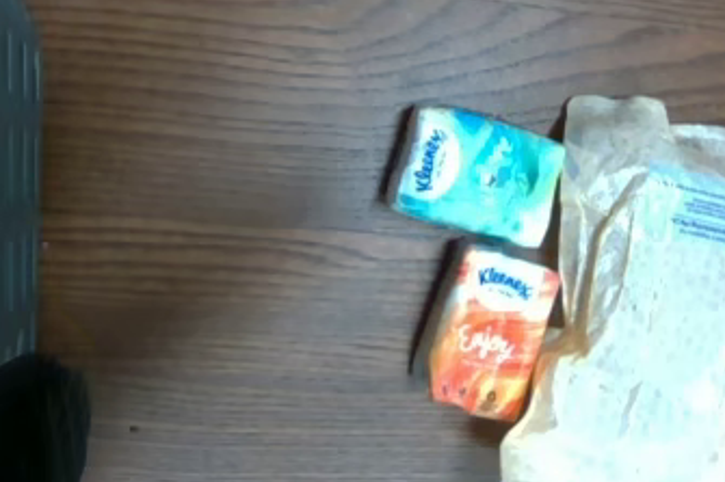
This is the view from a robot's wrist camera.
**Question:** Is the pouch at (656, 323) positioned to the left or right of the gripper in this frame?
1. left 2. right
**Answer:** 2

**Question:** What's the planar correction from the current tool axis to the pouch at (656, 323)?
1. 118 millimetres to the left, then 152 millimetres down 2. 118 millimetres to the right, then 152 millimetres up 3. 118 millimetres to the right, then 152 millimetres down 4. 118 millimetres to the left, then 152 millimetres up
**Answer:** 3

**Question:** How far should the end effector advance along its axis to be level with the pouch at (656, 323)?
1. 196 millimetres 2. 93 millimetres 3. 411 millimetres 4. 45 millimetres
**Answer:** 1

